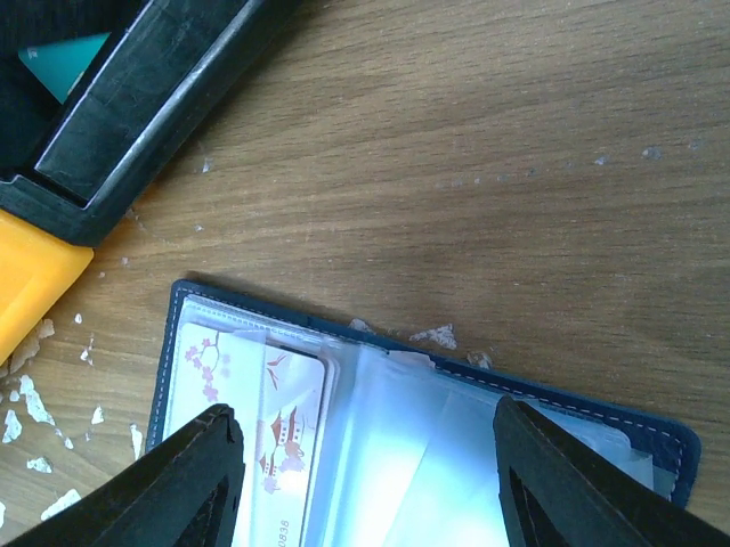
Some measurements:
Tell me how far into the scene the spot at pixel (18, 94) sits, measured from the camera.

13.7 centimeters

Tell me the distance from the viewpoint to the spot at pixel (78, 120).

12.4 centimeters

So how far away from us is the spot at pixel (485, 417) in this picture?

10.6 centimeters

